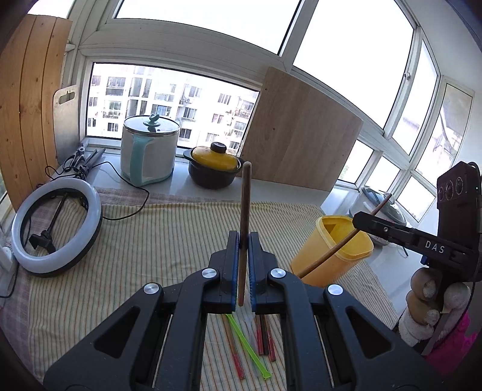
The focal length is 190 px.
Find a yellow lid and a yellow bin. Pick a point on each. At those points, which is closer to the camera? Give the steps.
Yellow lid: pixel (213, 156), depth ≈ 52.1 cm
Yellow bin: pixel (320, 243), depth ≈ 31.1 cm
Comparison: 31.1 < 52.1
Answer: yellow bin
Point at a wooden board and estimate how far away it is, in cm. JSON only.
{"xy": [300, 139], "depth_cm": 67.2}
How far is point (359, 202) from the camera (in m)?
0.642
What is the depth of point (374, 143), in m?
0.878
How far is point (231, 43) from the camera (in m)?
0.440
